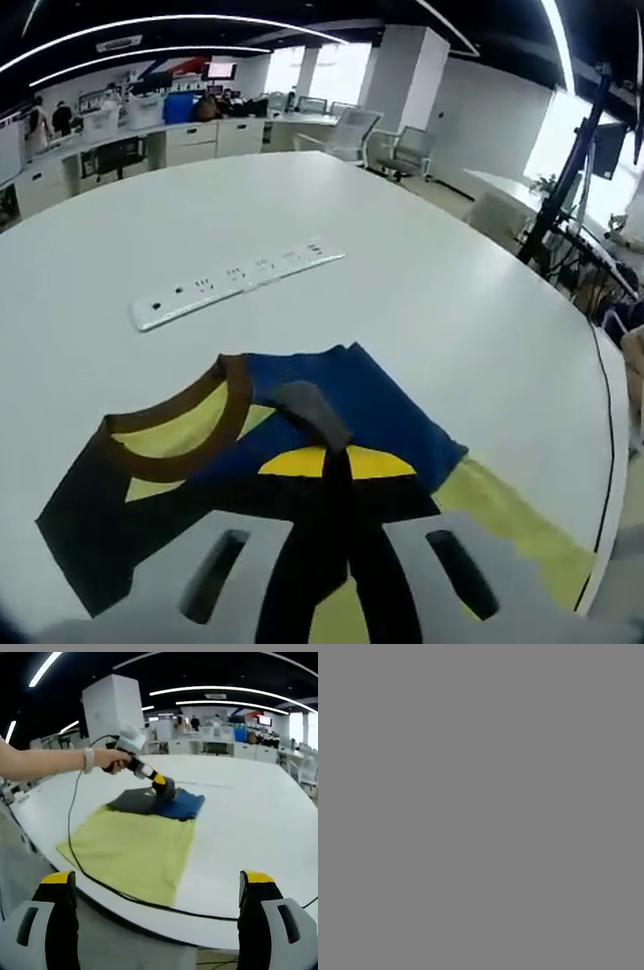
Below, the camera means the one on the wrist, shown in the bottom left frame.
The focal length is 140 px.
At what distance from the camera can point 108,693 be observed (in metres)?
2.104

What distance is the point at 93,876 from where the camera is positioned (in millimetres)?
272

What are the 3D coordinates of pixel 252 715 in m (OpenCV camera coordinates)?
(4.326, -4.423, 4.404)

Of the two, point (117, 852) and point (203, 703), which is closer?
point (117, 852)

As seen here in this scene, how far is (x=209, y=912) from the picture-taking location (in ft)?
0.604

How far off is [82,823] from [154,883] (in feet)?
1.129

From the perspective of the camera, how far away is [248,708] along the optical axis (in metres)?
4.250

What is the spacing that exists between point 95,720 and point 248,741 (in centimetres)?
319.9

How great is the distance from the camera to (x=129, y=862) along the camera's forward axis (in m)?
0.302

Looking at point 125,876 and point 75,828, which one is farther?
point 75,828

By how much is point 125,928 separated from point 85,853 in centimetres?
22.2

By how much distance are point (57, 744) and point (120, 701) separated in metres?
4.166

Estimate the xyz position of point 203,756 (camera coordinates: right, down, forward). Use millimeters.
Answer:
(357, -443, 1057)

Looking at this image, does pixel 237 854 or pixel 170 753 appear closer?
pixel 237 854

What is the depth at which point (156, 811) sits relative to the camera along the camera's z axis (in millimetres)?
455

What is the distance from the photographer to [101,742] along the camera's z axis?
2795mm

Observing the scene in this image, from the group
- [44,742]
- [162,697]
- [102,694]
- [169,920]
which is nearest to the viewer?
[169,920]

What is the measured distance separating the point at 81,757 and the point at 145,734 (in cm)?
262.5

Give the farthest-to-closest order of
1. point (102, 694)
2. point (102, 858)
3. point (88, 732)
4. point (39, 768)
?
point (88, 732)
point (102, 694)
point (102, 858)
point (39, 768)

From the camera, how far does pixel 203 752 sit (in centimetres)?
344.8

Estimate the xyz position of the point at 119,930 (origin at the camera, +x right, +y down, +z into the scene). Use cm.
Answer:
(-7.0, 21.0, 17.8)

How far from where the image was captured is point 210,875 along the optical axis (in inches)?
9.74

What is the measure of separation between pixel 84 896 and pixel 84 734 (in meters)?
3.890
